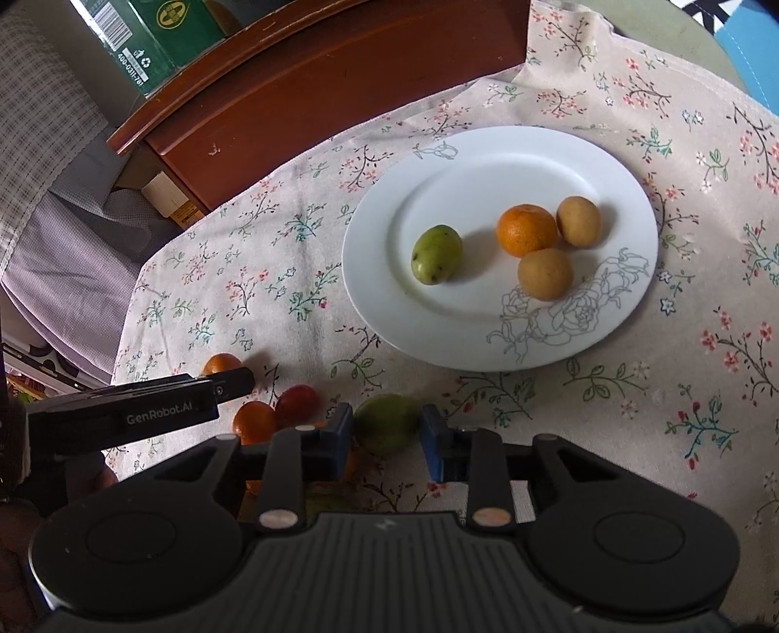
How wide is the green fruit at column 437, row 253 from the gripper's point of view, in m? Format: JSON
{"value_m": 0.029}

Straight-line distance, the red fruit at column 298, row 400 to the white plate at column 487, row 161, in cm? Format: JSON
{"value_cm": 21.7}

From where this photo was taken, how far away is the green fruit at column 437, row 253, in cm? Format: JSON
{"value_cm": 19.5}

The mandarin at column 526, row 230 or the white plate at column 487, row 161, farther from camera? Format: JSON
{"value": "white plate"}

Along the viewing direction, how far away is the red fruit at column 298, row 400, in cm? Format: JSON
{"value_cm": 20.2}

